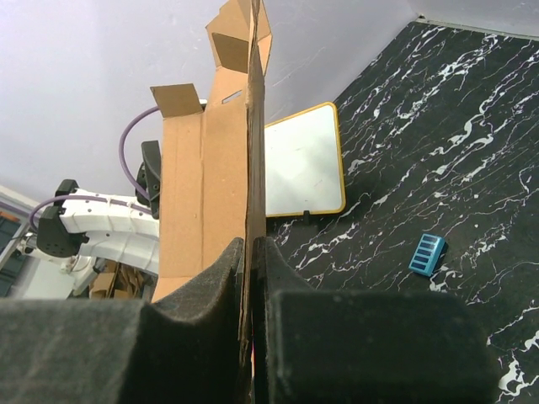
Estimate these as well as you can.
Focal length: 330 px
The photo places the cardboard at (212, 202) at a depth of 0.307 meters.
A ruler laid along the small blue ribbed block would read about 0.059 meters.
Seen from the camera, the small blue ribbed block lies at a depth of 0.471 meters.
